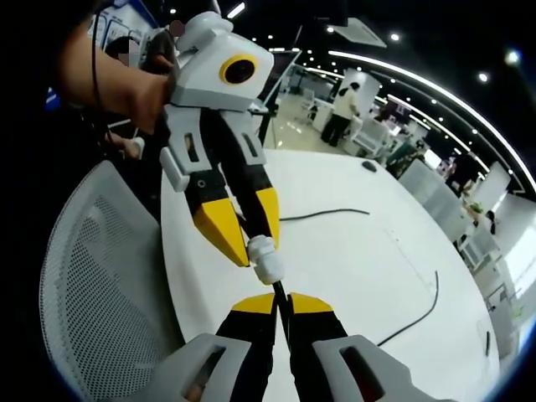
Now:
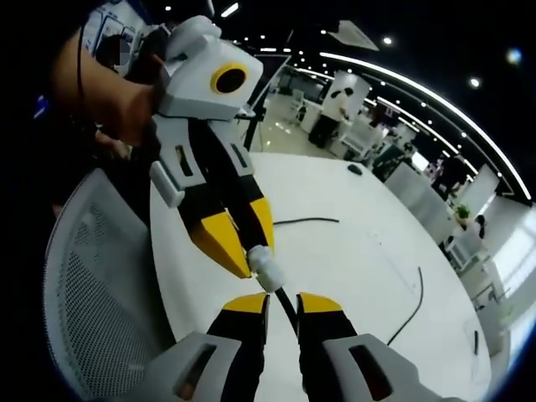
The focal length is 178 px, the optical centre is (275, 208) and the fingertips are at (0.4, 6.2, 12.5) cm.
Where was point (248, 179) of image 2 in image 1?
[257, 168]
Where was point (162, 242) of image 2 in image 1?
[173, 236]
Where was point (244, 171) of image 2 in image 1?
[254, 160]
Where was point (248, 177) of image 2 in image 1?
[257, 166]
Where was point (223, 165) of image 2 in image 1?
[232, 153]
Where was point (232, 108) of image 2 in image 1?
[242, 98]
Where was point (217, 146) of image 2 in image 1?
[228, 135]
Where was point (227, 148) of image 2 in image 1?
[238, 138]
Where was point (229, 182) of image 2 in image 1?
[236, 169]
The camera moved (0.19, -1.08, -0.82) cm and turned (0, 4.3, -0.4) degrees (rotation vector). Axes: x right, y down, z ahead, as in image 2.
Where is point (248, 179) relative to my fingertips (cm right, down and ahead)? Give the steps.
Match in image 1: (257, 168)
Lens distortion: too large to triangulate
Depth ≈ 14.8 cm
Right of the camera = (x - centre x) × depth / focal length = (248 - 275) × 14.8 / 178 = -2.2 cm
Down from the camera = (y - centre y) × depth / focal length = (179 - 208) × 14.8 / 178 = -2.4 cm
From the fingertips = (right, down, depth) - fingertips = (-2.2, -2.4, 14.8) - (0.4, 6.2, 12.5) = (-2.6, -8.6, 2.3) cm
Would closing now pinch that exact spot? no
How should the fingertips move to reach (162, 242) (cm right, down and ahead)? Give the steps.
Match in image 1: (173, 236)
Lens distortion: too large to triangulate
Depth ≈ 27.8 cm
Right of the camera ≈ -21.1 cm
Down from the camera ≈ 6.4 cm
From the fingertips = (right, down, depth) - fingertips = (-21.1, 6.4, 27.8) - (0.4, 6.2, 12.5) = (-21.5, 0.2, 15.3) cm
Would closing now pinch that exact spot? no
